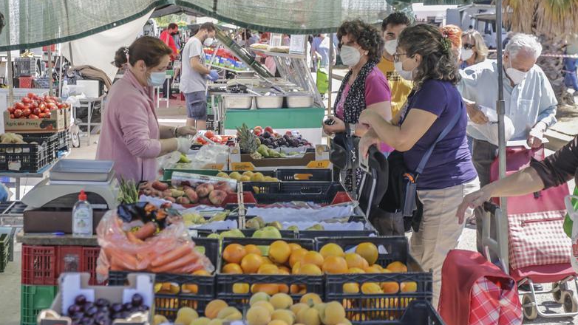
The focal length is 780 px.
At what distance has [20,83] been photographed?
1498 cm

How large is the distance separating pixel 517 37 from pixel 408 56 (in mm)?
2523

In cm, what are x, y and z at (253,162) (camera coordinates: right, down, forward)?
(-31, 0, 700)

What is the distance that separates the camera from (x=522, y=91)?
22.8 ft

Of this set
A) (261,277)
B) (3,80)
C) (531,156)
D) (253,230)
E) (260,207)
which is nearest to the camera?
(261,277)

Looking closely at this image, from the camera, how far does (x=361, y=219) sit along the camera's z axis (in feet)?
14.4

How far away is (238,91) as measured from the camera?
502 inches

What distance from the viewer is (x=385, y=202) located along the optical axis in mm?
4898

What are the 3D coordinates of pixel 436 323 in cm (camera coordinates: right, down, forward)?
(54, 58, 286)

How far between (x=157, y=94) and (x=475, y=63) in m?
14.5

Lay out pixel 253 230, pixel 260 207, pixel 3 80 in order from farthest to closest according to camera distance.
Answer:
pixel 3 80 → pixel 260 207 → pixel 253 230

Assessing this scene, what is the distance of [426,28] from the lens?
482 centimetres

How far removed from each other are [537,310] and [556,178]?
2650 millimetres

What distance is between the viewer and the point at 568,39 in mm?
16623

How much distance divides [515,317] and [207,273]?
152 cm

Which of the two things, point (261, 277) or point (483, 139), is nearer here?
point (261, 277)

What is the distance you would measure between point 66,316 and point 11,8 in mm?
4793

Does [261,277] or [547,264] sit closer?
[261,277]

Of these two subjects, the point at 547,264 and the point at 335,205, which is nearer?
the point at 335,205

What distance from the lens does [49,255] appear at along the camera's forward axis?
4.08 meters

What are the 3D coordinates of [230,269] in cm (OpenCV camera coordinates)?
(-24, 44, 322)

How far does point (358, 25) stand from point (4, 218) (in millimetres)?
3128

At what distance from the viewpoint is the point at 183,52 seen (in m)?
12.8
